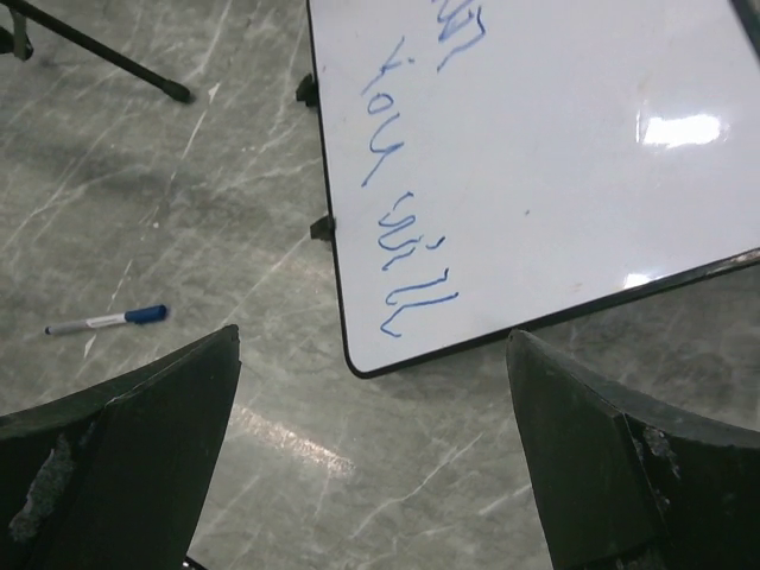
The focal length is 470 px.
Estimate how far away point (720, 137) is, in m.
0.189
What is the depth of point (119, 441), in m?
0.084
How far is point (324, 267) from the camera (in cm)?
42.7
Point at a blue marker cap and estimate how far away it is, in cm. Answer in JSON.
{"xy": [146, 315], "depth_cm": 45.3}
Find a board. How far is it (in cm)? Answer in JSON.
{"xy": [537, 159], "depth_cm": 25.5}
